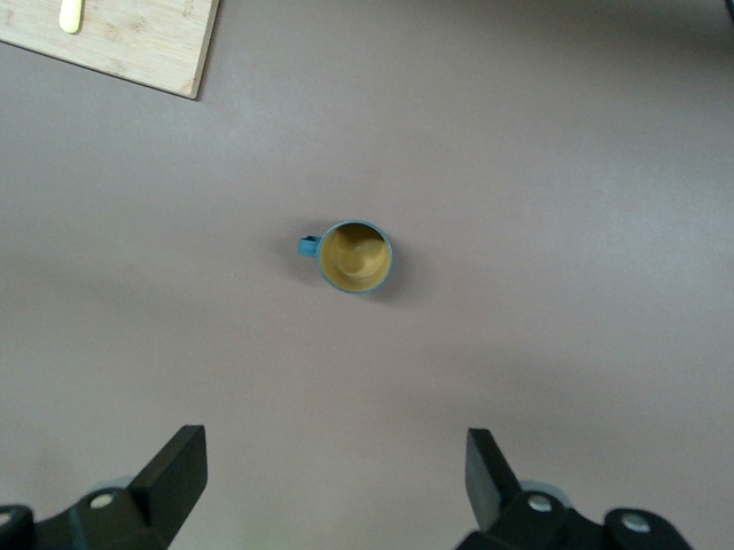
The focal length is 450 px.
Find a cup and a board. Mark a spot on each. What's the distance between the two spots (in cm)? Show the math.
Cup: pixel (352, 252), depth ≈ 57.6 cm
Board: pixel (151, 42), depth ≈ 54.0 cm
Offset in the image plane ≈ 35.5 cm
Depth offset = 57.6 − 54.0 = 3.6 cm
Straight-line distance = √(offset in the image plane² + depth offset²) = √(35.5² + 3.6²) = 35.7 cm
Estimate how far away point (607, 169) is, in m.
0.554
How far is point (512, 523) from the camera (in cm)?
9.8
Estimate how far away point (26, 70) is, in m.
0.562
